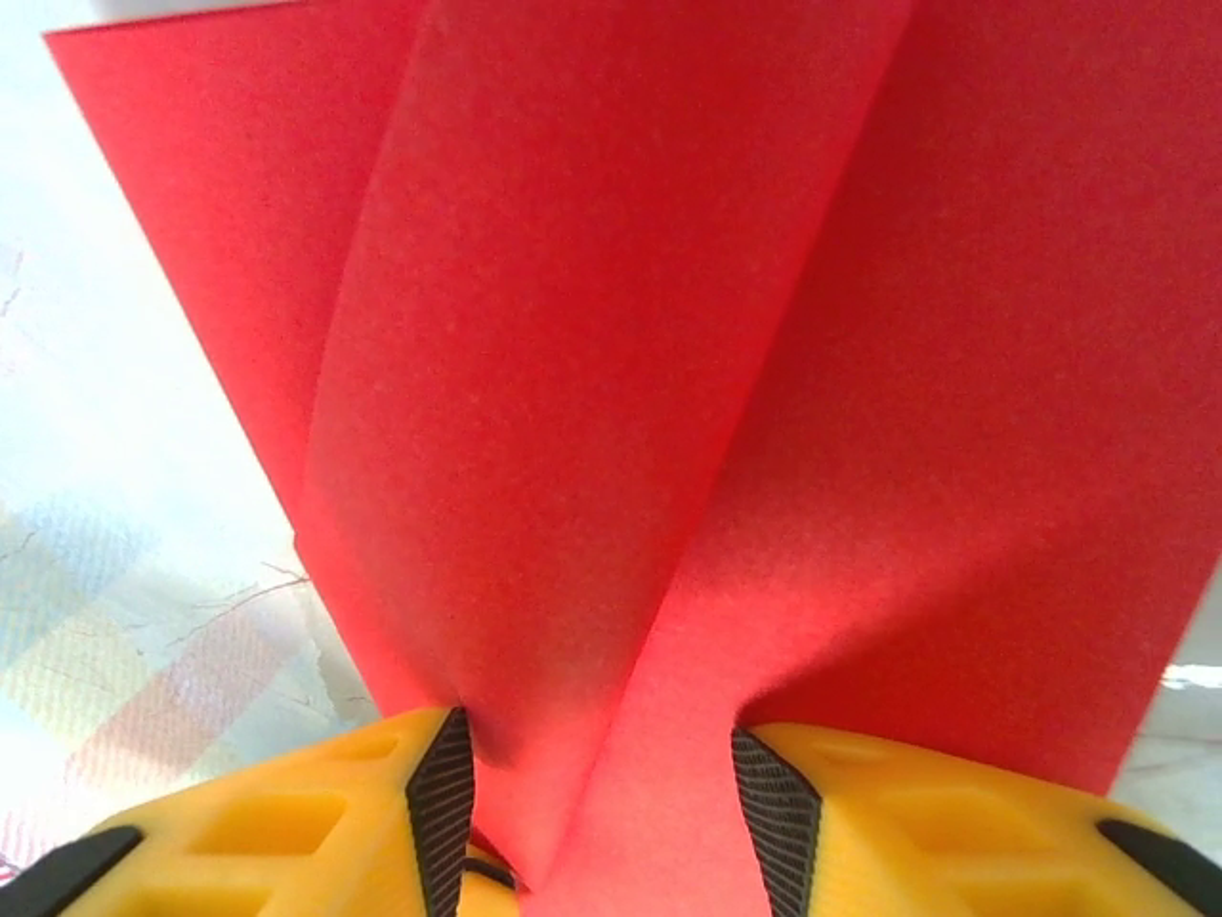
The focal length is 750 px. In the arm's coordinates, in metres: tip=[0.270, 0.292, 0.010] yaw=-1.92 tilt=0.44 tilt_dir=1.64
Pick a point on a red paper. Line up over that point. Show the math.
Red paper: at (652, 447)
Going straight down, the gripper lands at: (614, 743)
Gap right in the image ≈ 0.004 m
Gap up in the image ≈ 0.046 m
Image right, in the arm's axes = (cos(yaw), sin(yaw)) = (cos(-1.92), sin(-1.92)) = (-0.342, -0.940)
Image up, in the arm's axes = (-sin(yaw), cos(yaw)) = (0.940, -0.342)
Move = gap right × image right + gap up × image up = 0.004 × (-0.342, -0.940) + 0.046 × (0.940, -0.342) = (0.042, -0.019) m
Goal = tip + move = (0.270, 0.292) + (0.042, -0.019) = (0.312, 0.273) m
Distance to move = √(0.042² + (-0.019)²) = 0.046 m
Already lined up (within 0.02 m)? 0.046 ≥ 0.02, so no
